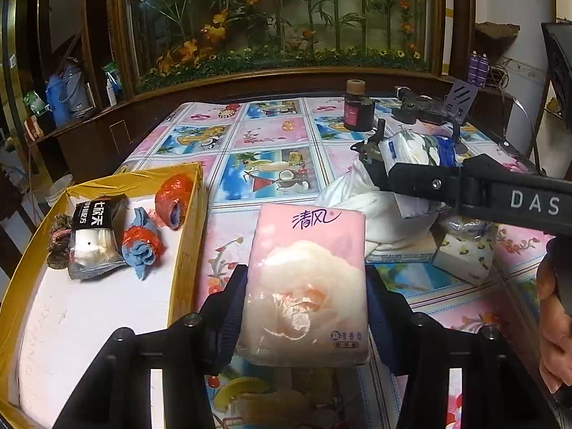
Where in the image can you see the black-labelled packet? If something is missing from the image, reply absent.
<93, 235>
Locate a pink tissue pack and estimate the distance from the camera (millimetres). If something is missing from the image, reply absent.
<304, 280>, 104 mm
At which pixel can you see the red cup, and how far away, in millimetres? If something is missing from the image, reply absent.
absent
